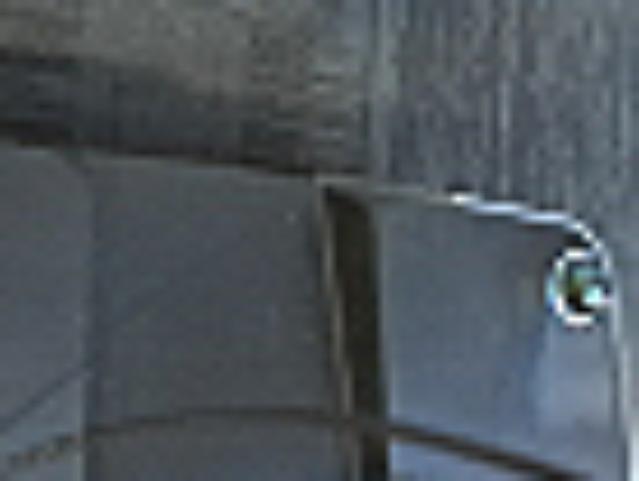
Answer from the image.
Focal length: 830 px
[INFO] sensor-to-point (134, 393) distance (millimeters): 476
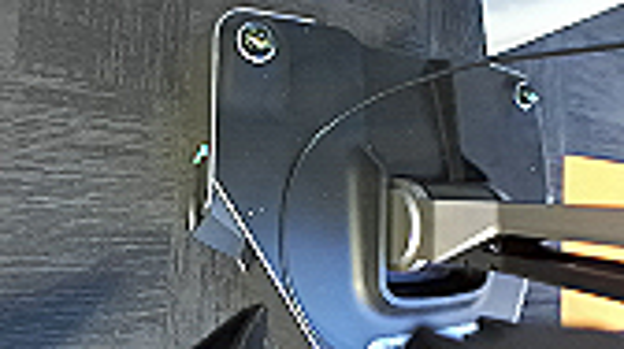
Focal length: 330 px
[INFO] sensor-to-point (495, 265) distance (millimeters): 351
